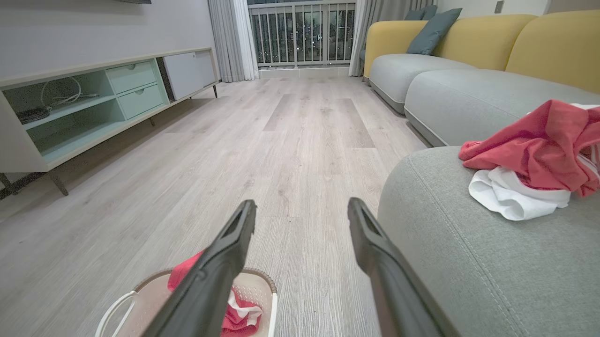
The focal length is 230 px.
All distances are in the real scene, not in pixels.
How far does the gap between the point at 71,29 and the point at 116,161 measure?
0.899 m

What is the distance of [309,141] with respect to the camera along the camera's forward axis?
1.513m

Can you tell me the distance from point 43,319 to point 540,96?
1678 mm

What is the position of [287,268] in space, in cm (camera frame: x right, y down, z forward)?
(-3.6, 29.3, 68.8)

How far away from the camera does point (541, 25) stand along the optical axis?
1.270 meters

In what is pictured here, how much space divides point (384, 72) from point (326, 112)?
2.298 feet

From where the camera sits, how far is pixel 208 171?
1232mm

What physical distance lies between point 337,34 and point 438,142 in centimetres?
358.0

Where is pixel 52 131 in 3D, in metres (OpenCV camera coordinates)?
(-1.476, -0.229, 1.346)

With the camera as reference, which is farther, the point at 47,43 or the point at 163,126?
the point at 163,126

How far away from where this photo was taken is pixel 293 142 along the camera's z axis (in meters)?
1.513

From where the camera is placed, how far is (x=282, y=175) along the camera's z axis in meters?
1.155

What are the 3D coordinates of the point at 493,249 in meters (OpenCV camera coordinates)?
(0.231, 0.096, 0.273)

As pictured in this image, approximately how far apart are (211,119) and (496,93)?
195.6 cm

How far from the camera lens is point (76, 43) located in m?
1.440

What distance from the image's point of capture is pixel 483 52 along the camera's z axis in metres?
1.681

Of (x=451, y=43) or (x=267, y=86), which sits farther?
(x=267, y=86)

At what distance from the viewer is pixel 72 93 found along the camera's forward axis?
4.159 ft

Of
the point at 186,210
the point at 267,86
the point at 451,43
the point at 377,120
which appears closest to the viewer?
the point at 186,210

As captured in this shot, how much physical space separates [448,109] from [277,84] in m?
2.796

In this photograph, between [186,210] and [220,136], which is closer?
[186,210]

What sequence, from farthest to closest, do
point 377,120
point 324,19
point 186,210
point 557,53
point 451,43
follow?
point 324,19, point 451,43, point 377,120, point 557,53, point 186,210

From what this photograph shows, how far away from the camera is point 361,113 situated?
2.003 meters
